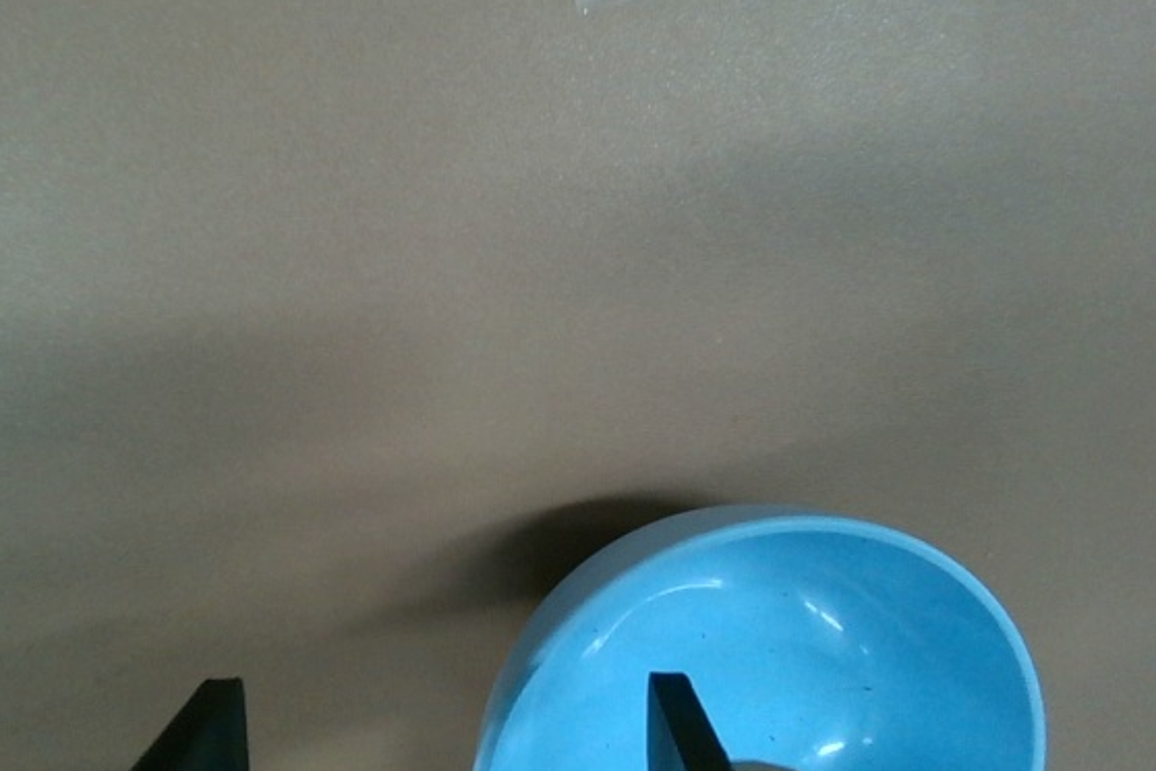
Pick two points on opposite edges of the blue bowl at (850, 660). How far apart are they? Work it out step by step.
Real size ≈ 12.2 cm
Opposite edges: (487, 713), (1030, 665)
Size in the image = √((1030 - 487)² + (713 - 665)²) = 545 px
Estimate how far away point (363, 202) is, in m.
0.192
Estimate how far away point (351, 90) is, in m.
0.186
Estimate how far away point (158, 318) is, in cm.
19.1
